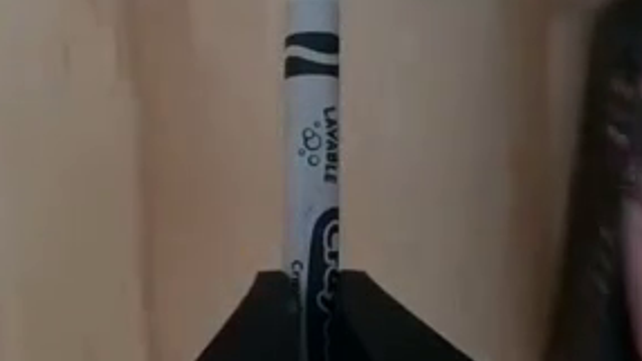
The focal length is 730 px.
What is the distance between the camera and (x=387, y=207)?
247 millimetres

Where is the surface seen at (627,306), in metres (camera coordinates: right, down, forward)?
(0.102, 0.042, 0.254)

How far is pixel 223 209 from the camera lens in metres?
0.240

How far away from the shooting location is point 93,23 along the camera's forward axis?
0.753 ft

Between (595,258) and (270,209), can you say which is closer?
(595,258)

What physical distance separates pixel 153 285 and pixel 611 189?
0.142 meters

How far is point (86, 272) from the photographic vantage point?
235 millimetres

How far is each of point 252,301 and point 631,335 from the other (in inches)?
7.88

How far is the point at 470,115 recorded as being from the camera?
0.817ft

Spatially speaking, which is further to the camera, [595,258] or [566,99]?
[566,99]

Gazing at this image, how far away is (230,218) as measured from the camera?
240 millimetres

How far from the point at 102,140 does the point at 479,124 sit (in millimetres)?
125

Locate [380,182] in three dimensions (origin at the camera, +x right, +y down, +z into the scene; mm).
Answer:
(19, 1, 246)

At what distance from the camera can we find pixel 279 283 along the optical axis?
101 mm

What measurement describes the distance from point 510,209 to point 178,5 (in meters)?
0.130

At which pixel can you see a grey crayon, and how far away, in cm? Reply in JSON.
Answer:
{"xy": [313, 160], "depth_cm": 10.5}

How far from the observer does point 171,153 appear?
0.774 feet

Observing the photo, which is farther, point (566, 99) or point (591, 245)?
point (566, 99)
